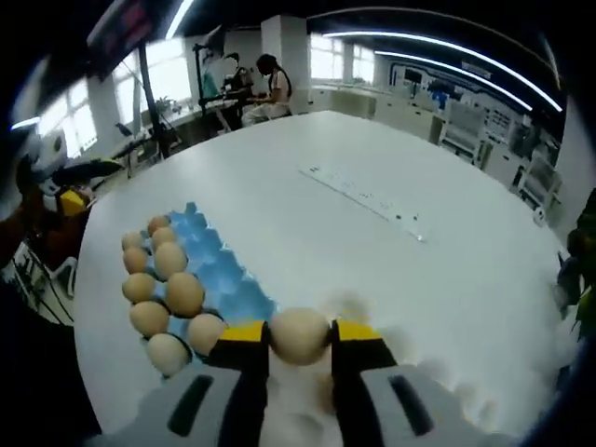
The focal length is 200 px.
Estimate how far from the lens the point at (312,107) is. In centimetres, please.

Roughly 281.0 centimeters.

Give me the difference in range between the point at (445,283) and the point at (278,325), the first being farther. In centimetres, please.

Roughly 9.0 centimeters.

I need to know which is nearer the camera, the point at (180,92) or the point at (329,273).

The point at (329,273).

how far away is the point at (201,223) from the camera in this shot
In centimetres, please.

Roughly 25.1 centimeters.

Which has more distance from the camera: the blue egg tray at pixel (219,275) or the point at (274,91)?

The point at (274,91).

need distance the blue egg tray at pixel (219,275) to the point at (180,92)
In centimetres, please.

Roughly 449.5 centimeters.

